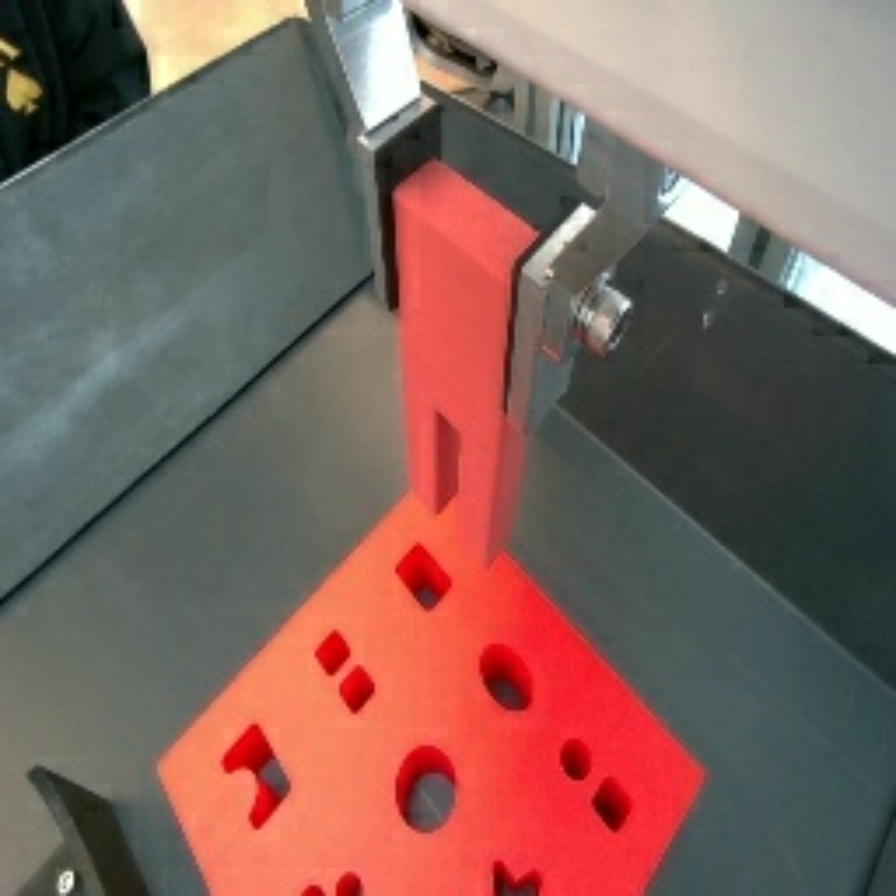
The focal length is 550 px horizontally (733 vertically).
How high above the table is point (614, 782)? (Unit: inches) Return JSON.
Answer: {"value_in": 1.9}
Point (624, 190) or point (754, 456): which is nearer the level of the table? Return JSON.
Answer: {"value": "point (754, 456)"}
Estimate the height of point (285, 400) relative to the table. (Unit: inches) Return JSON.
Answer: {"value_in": 0.0}
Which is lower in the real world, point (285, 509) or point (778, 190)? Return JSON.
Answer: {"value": "point (285, 509)"}
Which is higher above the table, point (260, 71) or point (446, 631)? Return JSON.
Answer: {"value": "point (260, 71)"}
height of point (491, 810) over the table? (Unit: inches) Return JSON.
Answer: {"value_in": 2.0}
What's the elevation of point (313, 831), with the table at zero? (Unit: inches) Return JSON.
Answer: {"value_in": 2.0}
